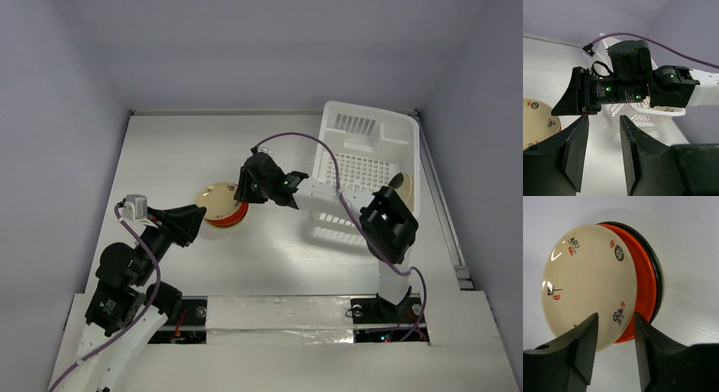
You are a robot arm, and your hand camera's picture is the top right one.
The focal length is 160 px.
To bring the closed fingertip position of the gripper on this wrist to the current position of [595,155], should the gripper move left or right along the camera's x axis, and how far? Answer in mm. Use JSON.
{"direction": "left", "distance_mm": 59}

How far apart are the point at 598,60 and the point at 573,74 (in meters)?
0.369

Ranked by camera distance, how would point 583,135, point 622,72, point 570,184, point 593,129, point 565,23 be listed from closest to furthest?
point 570,184 → point 583,135 → point 622,72 → point 593,129 → point 565,23

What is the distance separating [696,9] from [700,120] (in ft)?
1.791

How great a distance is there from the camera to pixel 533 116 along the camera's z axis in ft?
1.289

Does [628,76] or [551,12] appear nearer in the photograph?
[628,76]

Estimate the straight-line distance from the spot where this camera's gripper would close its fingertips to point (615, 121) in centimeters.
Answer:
42.2

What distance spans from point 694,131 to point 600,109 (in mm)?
654

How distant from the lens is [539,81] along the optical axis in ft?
1.680

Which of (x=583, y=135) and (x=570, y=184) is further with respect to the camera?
(x=583, y=135)

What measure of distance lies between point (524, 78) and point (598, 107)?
29.7 centimetres

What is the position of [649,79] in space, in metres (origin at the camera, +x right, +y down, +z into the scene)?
(0.049, -0.032, 0.283)

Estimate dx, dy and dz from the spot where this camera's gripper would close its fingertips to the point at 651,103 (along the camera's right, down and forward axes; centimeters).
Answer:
(7.2, -0.8, 15.0)

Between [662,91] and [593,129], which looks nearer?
[662,91]

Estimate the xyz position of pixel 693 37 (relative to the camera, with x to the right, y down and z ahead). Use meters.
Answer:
(0.362, -0.300, 0.821)

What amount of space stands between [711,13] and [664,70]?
0.647 meters

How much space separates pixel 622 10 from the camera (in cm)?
81.2

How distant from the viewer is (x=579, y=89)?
308 mm

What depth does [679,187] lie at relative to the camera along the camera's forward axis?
3.2 cm

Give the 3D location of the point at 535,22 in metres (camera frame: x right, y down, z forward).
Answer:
(-0.357, -0.311, 0.638)

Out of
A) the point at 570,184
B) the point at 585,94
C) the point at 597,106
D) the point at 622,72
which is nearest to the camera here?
the point at 570,184

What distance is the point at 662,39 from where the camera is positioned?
0.938 metres

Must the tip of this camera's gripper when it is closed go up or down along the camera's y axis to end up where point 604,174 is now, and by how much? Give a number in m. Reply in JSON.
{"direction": "down", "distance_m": 0.191}

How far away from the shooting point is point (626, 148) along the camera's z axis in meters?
0.095

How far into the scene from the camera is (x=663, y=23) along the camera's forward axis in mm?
929

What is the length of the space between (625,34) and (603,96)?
700 millimetres

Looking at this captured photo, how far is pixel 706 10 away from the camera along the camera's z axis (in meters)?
0.775
